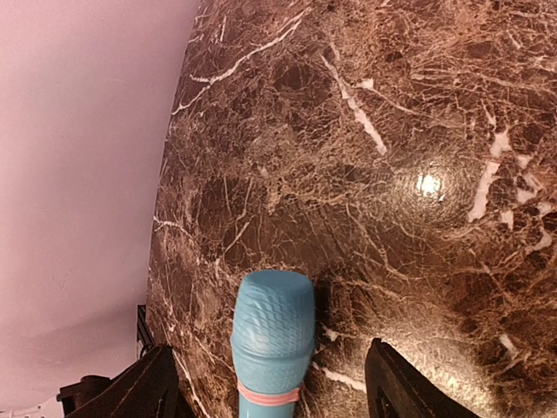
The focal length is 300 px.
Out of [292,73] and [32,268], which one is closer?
[292,73]

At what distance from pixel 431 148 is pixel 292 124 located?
100 mm

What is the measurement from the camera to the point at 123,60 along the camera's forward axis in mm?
395

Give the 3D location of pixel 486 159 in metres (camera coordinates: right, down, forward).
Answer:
(0.087, -0.020, 0.097)

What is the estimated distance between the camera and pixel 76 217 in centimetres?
40.6

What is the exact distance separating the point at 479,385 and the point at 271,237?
153mm

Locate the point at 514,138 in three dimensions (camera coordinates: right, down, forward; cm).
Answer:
(9.5, -2.8, 8.7)

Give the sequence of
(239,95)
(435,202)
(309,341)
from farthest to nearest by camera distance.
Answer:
(239,95) → (309,341) → (435,202)

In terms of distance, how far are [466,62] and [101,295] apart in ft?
1.88

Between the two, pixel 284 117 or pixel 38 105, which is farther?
pixel 38 105

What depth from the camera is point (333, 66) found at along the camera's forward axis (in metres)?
0.17

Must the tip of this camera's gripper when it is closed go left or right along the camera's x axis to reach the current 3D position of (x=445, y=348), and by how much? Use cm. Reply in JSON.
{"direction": "right", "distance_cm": 7.4}

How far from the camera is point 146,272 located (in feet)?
1.64

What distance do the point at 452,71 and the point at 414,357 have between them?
13.1 cm

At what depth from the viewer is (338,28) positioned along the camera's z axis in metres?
0.16

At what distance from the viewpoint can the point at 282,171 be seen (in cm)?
20.0

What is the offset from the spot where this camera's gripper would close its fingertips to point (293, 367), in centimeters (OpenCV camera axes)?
(1.1, 2.8, 4.3)

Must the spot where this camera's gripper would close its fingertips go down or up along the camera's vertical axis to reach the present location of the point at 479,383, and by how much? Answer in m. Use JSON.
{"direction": "down", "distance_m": 0.019}

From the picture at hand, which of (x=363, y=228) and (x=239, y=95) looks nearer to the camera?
(x=363, y=228)

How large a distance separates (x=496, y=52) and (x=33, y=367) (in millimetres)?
743

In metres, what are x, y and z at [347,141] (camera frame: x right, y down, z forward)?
(0.042, -0.037, 0.157)

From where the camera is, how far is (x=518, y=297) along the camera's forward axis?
8.2cm

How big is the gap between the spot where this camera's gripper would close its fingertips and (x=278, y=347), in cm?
4.0

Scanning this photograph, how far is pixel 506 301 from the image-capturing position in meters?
0.09

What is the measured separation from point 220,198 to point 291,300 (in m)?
0.15

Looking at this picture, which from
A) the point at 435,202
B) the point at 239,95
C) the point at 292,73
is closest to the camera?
the point at 435,202

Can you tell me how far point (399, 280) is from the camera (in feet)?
0.41
